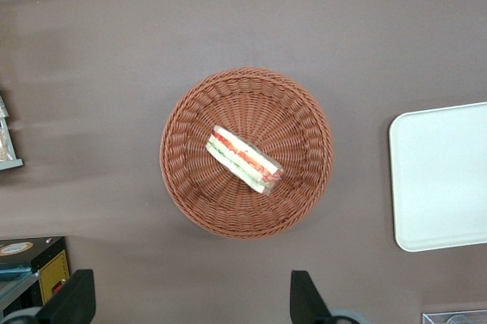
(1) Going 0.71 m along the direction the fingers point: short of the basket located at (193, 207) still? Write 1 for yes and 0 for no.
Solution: 0
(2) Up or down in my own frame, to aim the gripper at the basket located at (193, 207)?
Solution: down
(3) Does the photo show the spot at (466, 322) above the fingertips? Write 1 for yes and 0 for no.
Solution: 0
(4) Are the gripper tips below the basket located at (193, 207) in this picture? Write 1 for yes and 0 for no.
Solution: 1
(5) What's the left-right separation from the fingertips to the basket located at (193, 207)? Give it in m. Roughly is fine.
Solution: 0.03 to the left
